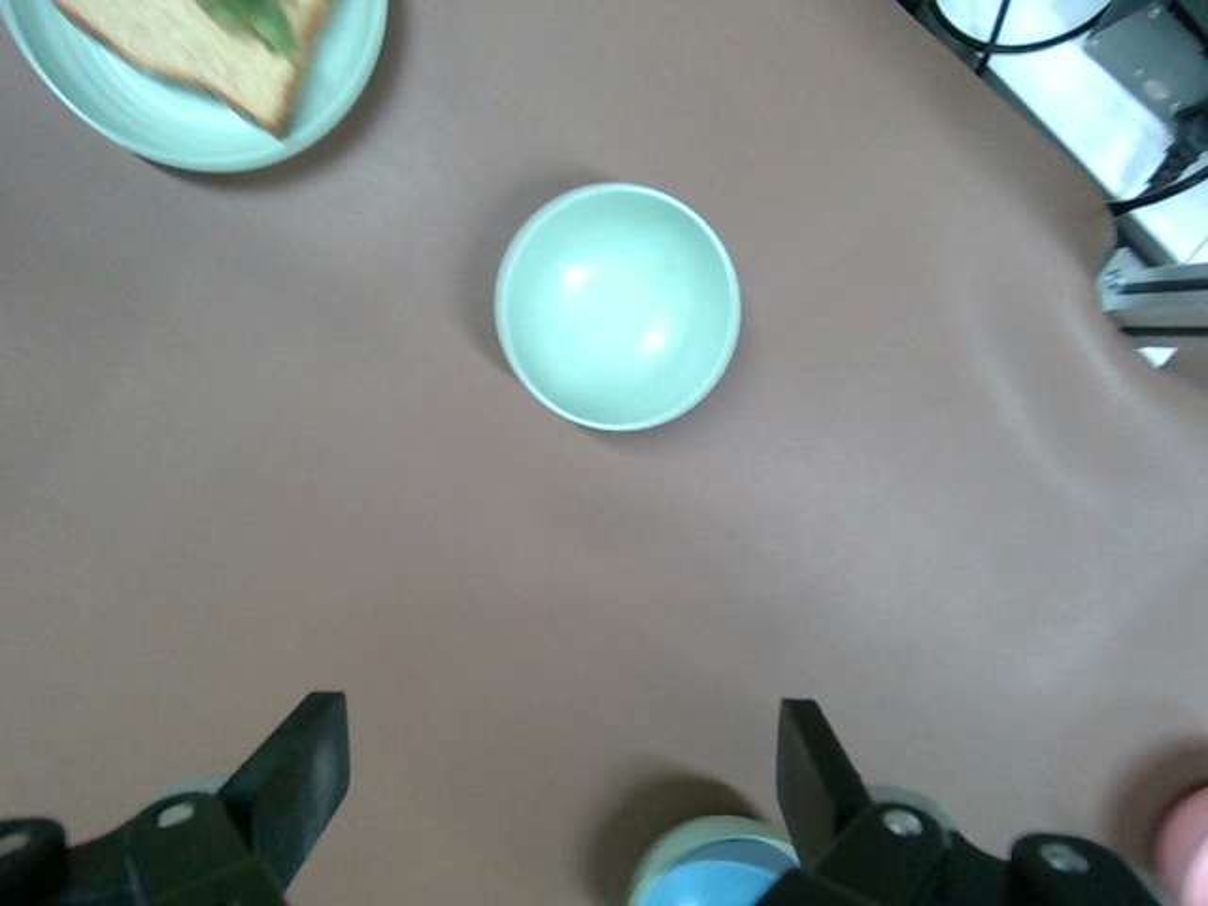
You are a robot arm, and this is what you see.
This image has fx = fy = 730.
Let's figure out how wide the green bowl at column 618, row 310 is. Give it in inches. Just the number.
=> 5.4
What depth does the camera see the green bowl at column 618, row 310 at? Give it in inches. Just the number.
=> 17.8
